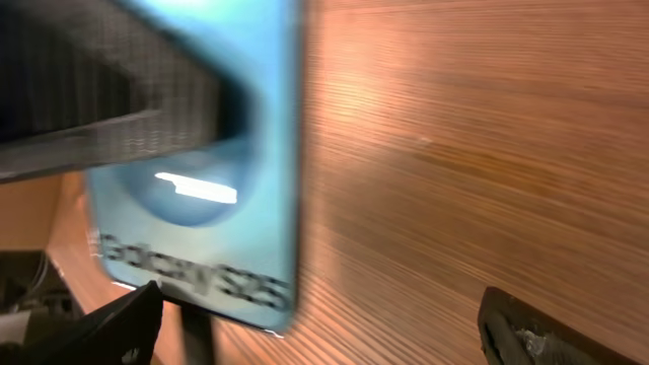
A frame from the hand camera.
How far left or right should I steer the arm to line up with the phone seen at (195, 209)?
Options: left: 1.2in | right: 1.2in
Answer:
left: 1.2in
